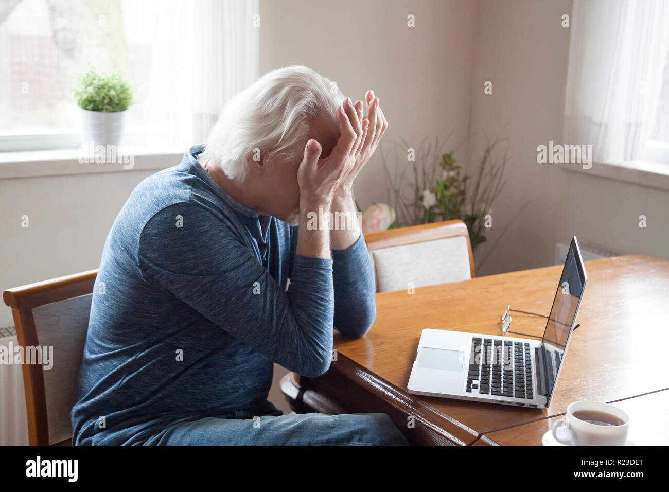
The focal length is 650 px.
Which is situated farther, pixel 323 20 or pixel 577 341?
pixel 323 20

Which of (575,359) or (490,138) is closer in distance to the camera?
(575,359)

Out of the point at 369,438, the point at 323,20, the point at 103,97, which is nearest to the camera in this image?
the point at 369,438

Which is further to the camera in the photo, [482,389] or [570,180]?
[570,180]

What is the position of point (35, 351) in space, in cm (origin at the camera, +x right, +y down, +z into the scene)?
(-60, 21, 130)

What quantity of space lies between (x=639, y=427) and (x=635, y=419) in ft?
0.09

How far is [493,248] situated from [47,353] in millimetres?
2247

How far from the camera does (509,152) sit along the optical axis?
295 cm

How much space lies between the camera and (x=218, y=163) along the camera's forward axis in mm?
1263

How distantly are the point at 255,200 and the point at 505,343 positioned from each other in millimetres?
583

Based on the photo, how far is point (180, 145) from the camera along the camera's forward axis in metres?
2.43

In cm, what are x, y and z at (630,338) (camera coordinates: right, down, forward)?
(64, 20, 140)

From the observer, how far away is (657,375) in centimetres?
123

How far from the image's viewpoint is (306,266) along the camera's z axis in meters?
1.24

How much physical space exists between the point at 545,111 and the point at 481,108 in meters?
0.39

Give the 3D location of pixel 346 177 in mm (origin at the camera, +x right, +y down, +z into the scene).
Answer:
(26, -145, 1370)

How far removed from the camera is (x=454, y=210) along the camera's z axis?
108 inches

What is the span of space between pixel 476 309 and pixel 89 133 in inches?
58.3

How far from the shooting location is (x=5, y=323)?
2.13m

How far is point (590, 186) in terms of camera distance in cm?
257

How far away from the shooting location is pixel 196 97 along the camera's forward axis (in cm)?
236

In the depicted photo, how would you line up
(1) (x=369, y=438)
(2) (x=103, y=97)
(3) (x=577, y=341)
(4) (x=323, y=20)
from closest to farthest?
(1) (x=369, y=438) < (3) (x=577, y=341) < (2) (x=103, y=97) < (4) (x=323, y=20)

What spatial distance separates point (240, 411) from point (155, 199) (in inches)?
17.7
